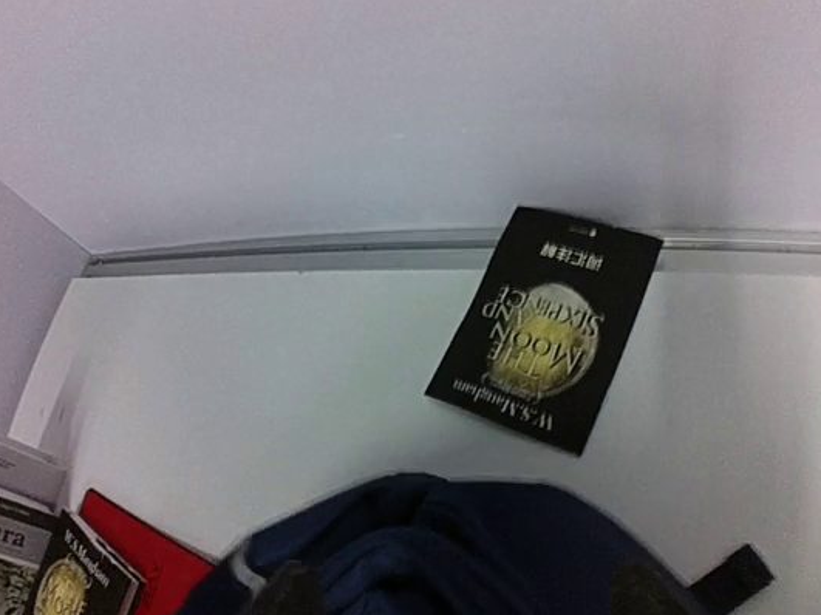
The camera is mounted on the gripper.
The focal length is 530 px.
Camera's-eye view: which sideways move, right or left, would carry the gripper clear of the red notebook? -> Right.
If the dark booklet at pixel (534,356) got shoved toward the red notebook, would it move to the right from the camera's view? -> No.
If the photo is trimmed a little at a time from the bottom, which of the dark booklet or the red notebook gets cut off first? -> The red notebook.
